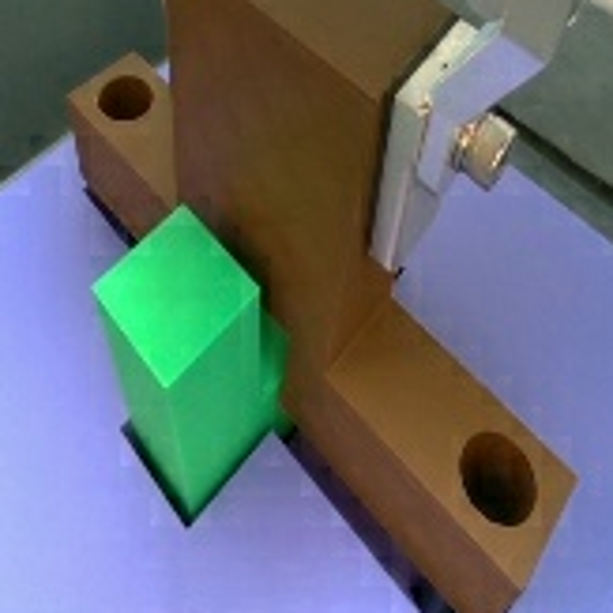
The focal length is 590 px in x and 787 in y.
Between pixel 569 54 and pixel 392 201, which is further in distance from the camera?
pixel 569 54

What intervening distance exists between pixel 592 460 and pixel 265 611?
0.347 ft

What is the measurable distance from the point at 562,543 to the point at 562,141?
0.192 meters

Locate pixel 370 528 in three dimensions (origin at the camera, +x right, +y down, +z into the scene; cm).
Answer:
(2.0, 5.4, 19.6)

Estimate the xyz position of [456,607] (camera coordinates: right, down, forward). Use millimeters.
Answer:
(40, 60, 163)

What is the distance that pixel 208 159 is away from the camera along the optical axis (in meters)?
0.150

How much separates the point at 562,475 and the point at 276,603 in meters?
0.078

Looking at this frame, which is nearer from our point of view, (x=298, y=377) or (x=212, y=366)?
(x=212, y=366)

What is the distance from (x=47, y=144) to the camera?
310mm

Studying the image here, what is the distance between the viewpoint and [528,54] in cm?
9.3

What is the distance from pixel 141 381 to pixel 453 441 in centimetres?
7.9

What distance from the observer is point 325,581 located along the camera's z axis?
0.168 metres

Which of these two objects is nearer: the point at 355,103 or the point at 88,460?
the point at 355,103

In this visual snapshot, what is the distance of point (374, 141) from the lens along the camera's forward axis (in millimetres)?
108

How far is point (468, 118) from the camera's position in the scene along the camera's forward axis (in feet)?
0.333

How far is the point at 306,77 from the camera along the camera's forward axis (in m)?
0.110

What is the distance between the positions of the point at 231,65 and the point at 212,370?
5.4cm

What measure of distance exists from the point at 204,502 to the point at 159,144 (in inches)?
3.43

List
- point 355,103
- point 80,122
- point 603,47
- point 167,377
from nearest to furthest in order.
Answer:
1. point 355,103
2. point 167,377
3. point 80,122
4. point 603,47

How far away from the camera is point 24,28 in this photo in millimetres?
279

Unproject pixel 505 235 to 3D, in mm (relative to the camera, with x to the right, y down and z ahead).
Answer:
(75, -21, 228)

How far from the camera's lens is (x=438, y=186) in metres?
0.111

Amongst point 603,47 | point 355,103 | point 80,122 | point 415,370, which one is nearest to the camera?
point 355,103
